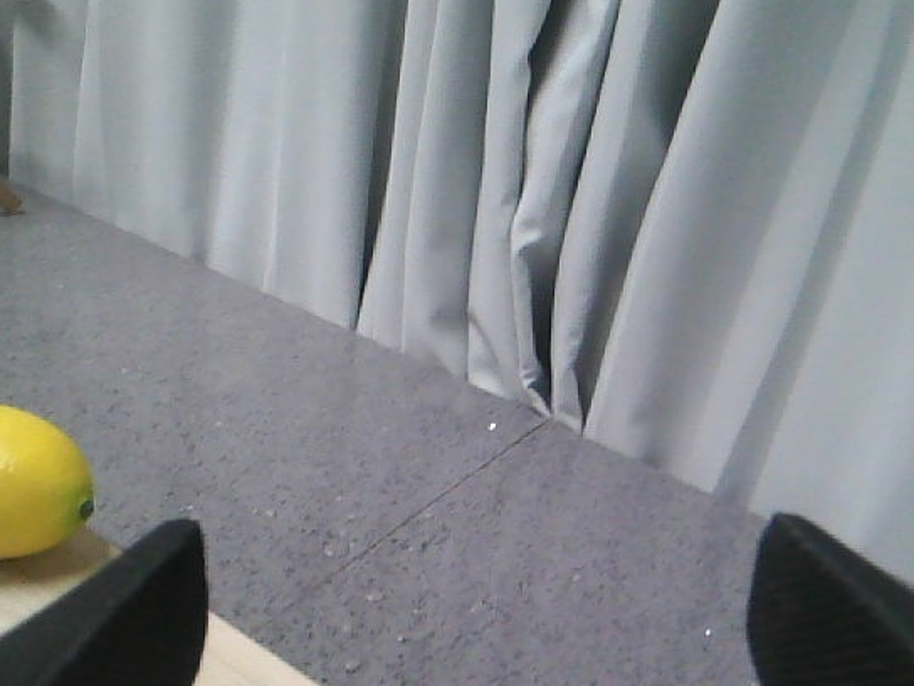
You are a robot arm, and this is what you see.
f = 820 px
Query: Camera view: the lemon at pixel column 19, row 473 left or right of the gripper?
Result: left
Query: Please estimate how far the lemon at pixel column 19, row 473 lies ahead of the gripper tips along its pointing axis. Give it in inches. Round it. Number only.
Result: 8
